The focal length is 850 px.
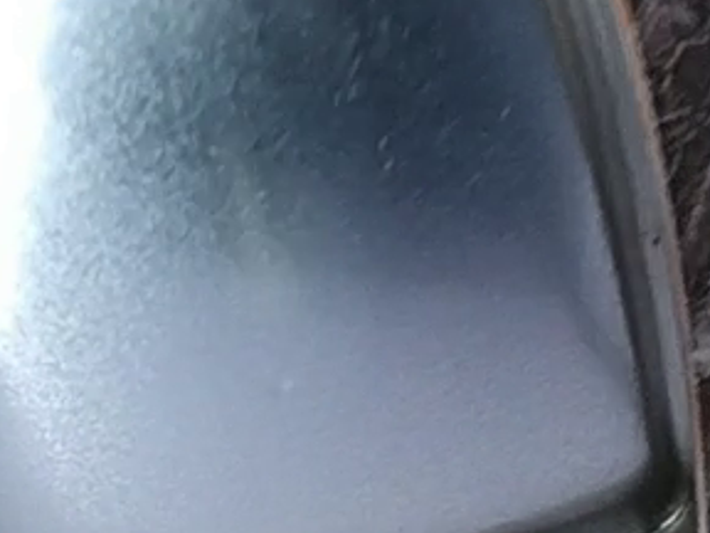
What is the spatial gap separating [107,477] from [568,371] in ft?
0.30

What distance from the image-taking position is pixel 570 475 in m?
0.17

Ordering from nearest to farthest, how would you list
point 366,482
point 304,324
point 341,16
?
1. point 341,16
2. point 304,324
3. point 366,482

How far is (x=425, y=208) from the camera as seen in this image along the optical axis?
13.5cm

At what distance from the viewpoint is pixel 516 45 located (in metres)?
0.12

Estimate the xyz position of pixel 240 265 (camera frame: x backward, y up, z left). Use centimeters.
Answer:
(-13.7, 0.0, 1.9)

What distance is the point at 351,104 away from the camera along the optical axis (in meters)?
0.12

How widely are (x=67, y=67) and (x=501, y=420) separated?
10.1 cm

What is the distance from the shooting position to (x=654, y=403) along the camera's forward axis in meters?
0.16

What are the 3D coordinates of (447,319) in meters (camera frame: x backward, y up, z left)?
(-0.147, -0.009, -0.016)

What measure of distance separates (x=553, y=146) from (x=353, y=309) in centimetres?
4.3

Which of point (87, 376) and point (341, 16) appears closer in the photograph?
point (341, 16)

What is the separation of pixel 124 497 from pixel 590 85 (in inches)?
4.58

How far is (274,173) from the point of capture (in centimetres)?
12.9

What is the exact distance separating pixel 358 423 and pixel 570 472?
0.157ft

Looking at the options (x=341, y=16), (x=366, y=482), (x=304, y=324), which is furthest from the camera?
(x=366, y=482)

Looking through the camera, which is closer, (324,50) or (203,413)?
(324,50)

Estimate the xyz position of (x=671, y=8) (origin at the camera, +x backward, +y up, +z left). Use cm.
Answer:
(-12.5, 4.0, -5.1)

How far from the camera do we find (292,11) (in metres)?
0.12

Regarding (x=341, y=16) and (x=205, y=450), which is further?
(x=205, y=450)

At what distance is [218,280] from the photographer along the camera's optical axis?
138 millimetres

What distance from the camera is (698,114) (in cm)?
13.4

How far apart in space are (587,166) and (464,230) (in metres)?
0.02
